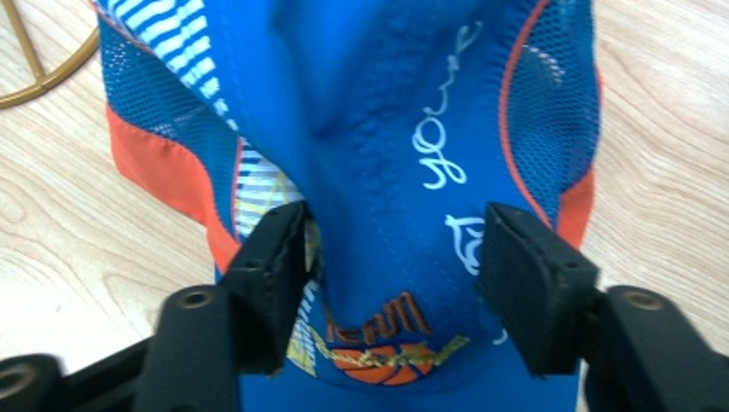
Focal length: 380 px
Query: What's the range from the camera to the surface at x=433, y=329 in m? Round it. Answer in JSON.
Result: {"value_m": 0.11}
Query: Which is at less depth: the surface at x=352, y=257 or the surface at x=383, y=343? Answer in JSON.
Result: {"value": "surface at x=352, y=257"}
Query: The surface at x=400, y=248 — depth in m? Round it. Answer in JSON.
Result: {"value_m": 0.09}
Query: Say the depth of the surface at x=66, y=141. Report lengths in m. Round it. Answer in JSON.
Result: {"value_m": 0.19}
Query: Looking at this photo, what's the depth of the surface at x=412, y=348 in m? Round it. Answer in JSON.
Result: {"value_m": 0.11}
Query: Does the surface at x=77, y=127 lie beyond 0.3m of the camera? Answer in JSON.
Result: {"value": false}
